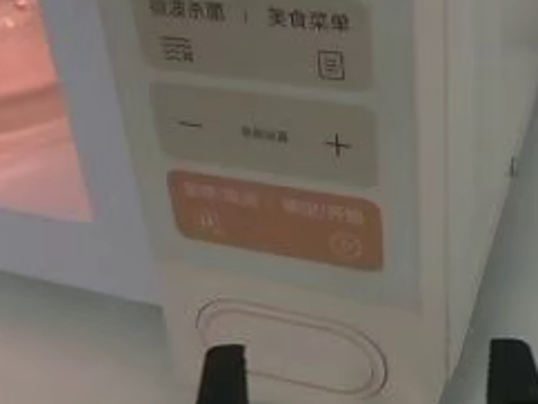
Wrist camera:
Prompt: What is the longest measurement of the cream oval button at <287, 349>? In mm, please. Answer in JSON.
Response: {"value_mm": 57}

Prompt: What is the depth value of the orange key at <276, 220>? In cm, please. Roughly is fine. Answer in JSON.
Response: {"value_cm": 23}

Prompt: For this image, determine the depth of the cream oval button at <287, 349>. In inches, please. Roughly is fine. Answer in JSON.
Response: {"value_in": 10}

